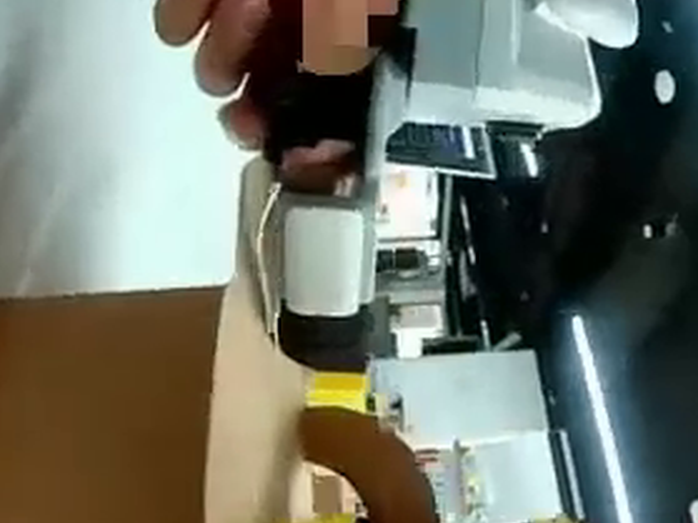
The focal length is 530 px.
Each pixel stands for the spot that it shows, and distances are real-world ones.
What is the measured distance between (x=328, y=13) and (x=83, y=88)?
113 mm

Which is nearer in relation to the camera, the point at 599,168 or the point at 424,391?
the point at 599,168

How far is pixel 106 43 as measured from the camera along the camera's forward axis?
19.9cm

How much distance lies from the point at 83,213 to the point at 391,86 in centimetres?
13.2

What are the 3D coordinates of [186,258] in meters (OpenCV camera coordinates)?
(-0.095, -0.002, 0.298)

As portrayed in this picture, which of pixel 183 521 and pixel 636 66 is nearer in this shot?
pixel 183 521

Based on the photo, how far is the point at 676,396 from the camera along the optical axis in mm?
2718

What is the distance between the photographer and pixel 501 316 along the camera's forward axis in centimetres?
518.3

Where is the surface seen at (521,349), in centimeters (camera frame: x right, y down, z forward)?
(170.4, 87.7, 501.7)

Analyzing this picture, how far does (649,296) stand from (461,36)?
3.553m

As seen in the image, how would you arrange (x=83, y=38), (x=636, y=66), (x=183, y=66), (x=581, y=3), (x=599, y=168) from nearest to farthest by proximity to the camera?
(x=581, y=3) < (x=83, y=38) < (x=183, y=66) < (x=636, y=66) < (x=599, y=168)

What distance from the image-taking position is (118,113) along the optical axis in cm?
21.6

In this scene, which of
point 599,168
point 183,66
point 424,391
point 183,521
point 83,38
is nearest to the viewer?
point 183,521

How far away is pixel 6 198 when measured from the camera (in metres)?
0.140

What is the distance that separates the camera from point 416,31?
13.3 centimetres

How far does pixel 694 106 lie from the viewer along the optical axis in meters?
2.507

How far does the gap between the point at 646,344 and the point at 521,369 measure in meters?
1.894

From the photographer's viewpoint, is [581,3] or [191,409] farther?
[581,3]

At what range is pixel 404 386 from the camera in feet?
16.040

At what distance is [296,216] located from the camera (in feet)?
0.456

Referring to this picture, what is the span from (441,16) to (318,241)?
7.0cm

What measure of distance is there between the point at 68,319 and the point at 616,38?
0.171 metres

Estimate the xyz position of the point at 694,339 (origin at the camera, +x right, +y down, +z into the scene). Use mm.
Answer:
(1985, 451, 2575)
